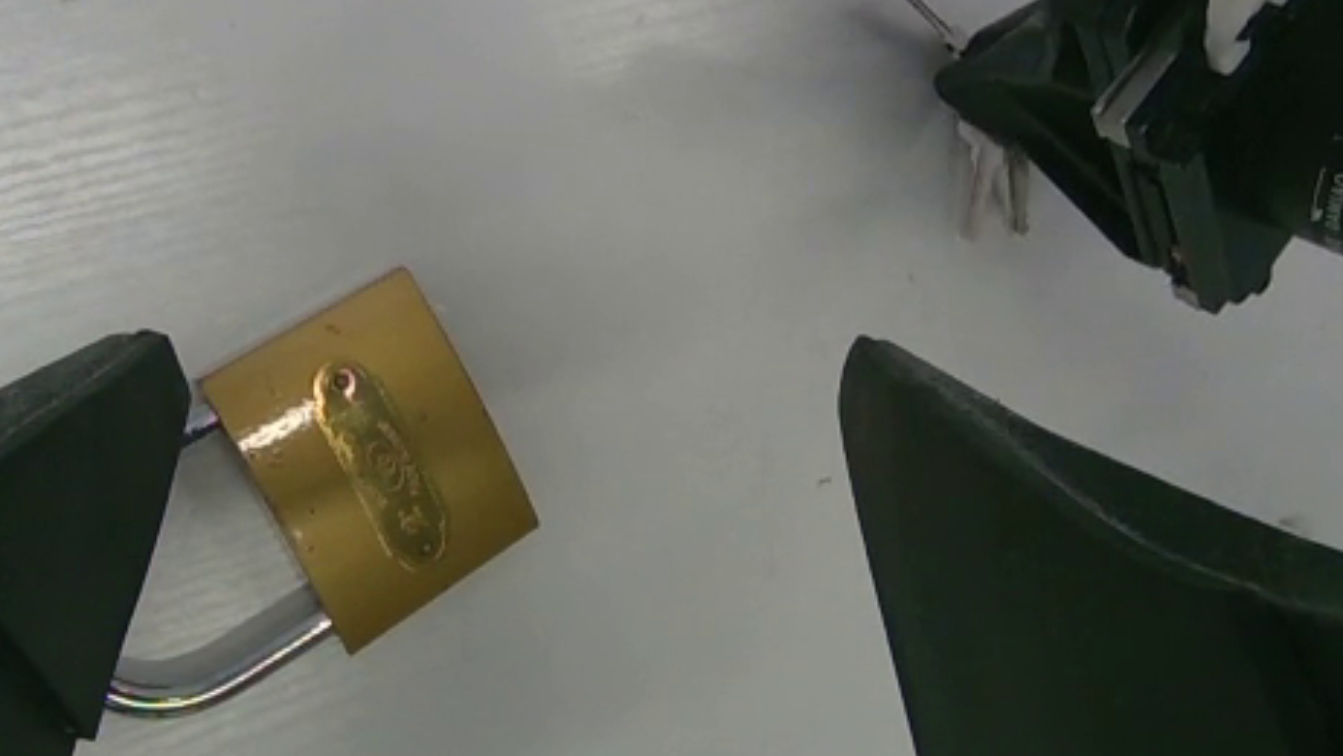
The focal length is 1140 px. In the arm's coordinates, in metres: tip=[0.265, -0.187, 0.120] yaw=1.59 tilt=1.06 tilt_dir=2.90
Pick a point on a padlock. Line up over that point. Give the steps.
Padlock: pixel (370, 457)
Spot straight below the gripper: (335, 353)
Error right in the picture ≈ 0.008 m
Error up in the picture ≈ -0.021 m
Picture right, in the arm's axes = (cos(yaw), sin(yaw)) = (cos(1.59), sin(1.59)) = (-0.019, 1.000)
Picture up, in the arm's axes = (-sin(yaw), cos(yaw)) = (-1.000, -0.019)
Move = error right × picture right + error up × picture up = 0.008 × (-0.019, 1.000) + (-0.021) × (-1.000, -0.019) = (0.021, 0.008) m
Target = tip + move = (0.265, -0.187) + (0.021, 0.008) = (0.286, -0.179) m
Distance to move = √(0.021² + 0.008²) = 0.022 m
Already lined up (within 0.02 m)? 0.022 ≥ 0.02, so no
